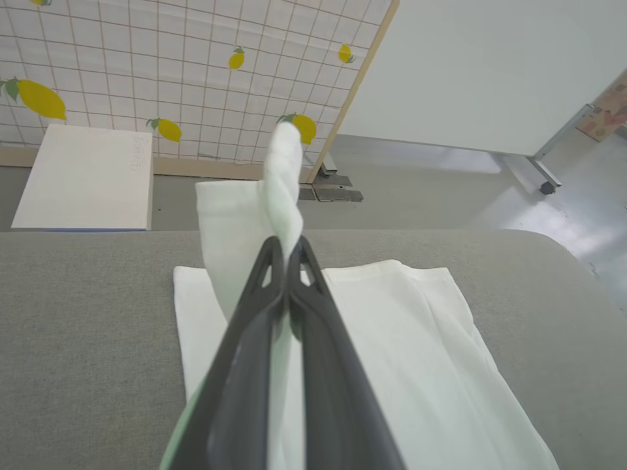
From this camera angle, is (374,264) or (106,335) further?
(374,264)

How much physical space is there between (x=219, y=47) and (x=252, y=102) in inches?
5.48

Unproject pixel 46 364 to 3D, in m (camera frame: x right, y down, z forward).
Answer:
(-0.207, 0.102, 0.224)

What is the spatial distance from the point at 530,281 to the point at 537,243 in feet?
0.404

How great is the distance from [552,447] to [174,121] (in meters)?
0.809

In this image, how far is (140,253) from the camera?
31.2cm

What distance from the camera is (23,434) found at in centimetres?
19.6

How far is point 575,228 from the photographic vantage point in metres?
1.380

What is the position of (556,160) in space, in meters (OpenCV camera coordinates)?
(1.251, -0.386, 1.770)

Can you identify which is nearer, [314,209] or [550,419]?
[550,419]

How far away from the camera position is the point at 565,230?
1.339 metres

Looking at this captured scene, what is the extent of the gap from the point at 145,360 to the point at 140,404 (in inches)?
1.32

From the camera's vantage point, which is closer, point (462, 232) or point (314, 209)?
point (462, 232)

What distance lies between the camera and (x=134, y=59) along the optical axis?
552 mm

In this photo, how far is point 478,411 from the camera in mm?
344

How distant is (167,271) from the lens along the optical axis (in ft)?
1.012

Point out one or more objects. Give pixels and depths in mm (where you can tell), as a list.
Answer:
- white cloth [281, 177]
- white box [85, 177]: 563 mm
- lemon-print grid screen [117, 64]: 551 mm

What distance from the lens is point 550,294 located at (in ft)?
1.721
